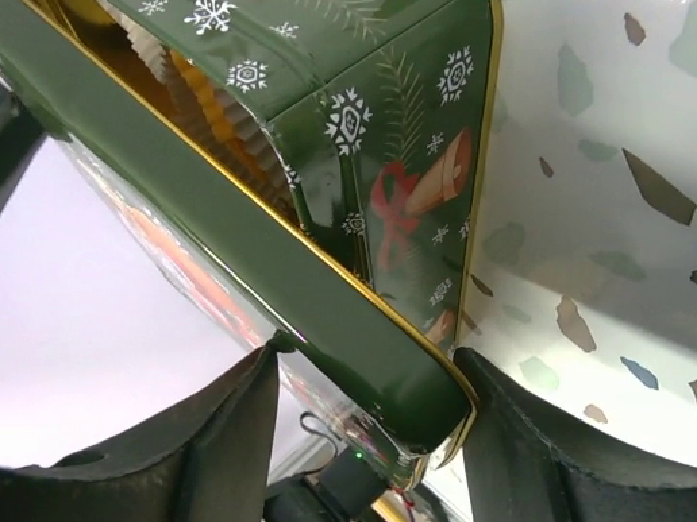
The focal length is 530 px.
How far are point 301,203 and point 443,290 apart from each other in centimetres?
8.3

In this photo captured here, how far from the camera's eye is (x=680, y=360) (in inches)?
4.88

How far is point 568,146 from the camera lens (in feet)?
0.37

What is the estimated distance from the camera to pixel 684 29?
0.08 m

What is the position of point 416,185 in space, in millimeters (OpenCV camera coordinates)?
(16, -17, 123)

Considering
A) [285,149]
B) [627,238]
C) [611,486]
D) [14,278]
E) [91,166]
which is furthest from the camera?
[14,278]

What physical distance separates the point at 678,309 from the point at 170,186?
0.371 ft

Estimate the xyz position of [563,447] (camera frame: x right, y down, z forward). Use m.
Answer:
(0.031, 0.027, 0.073)

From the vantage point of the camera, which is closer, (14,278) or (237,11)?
(237,11)

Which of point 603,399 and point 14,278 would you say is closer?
point 603,399

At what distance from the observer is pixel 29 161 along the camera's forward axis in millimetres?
243

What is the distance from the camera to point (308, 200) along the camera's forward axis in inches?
3.97

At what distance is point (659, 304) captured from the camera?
0.12 m

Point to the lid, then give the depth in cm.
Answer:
(200, 216), 10.7 cm

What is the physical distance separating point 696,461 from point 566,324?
5.3 cm

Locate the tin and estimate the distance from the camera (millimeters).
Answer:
(380, 103), 101 millimeters

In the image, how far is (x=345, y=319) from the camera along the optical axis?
0.10 m

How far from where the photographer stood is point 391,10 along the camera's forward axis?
9.9 centimetres

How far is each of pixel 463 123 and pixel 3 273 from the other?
581mm
